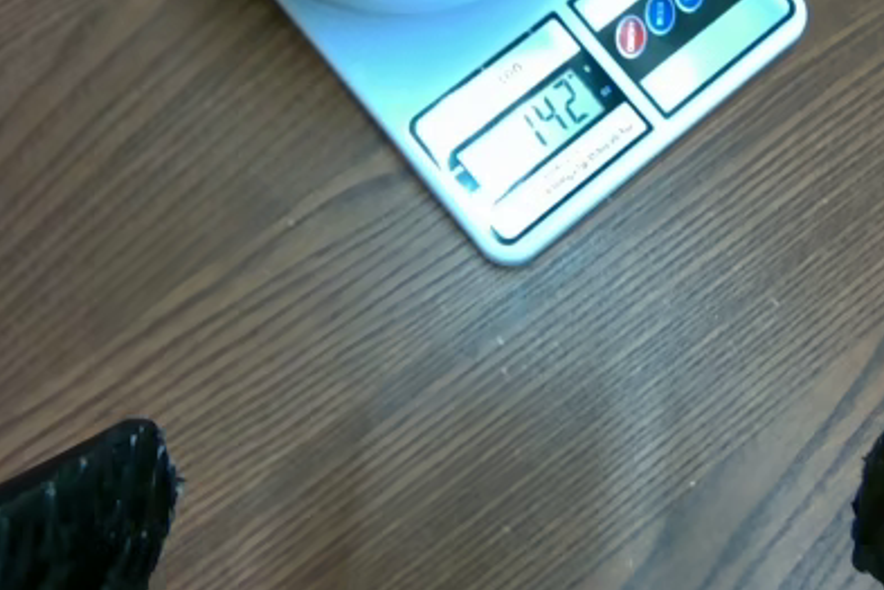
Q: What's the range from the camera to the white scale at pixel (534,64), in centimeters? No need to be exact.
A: approximately 26 centimeters
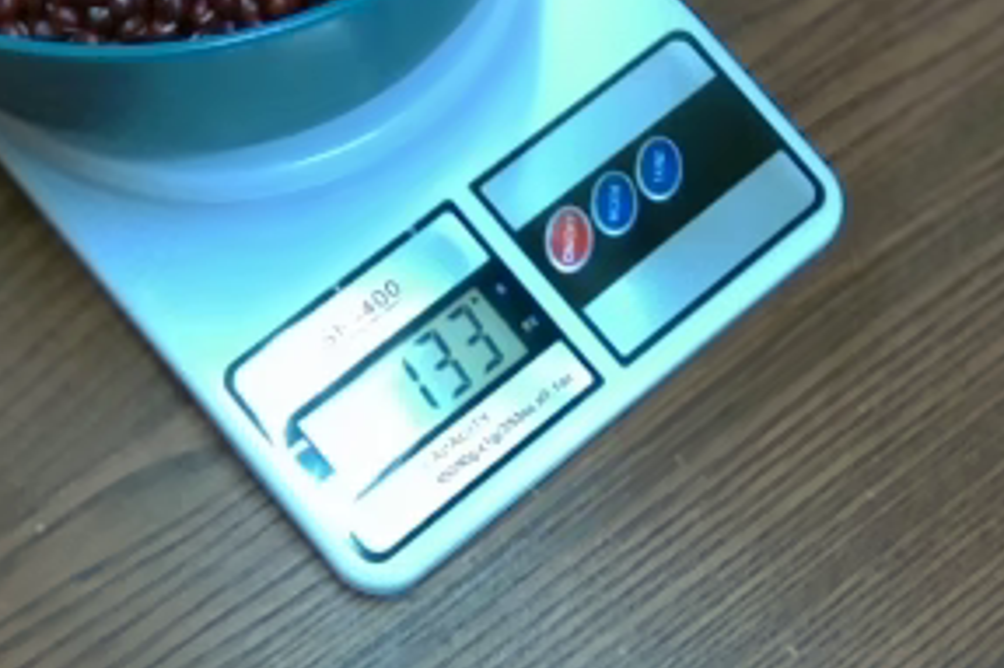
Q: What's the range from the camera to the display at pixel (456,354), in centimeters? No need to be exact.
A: approximately 26 centimeters
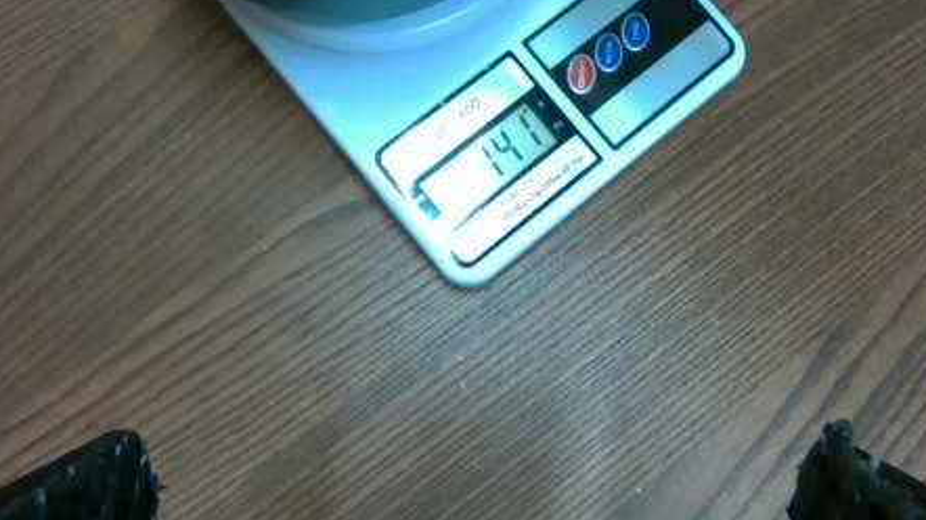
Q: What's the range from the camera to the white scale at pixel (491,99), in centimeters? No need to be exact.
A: approximately 26 centimeters
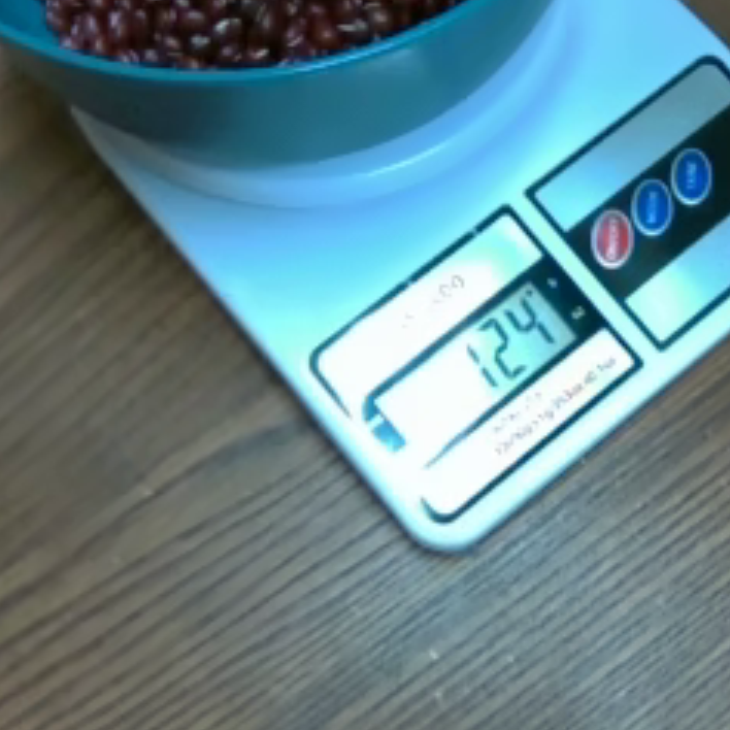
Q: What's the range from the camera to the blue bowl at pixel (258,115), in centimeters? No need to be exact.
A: approximately 20 centimeters
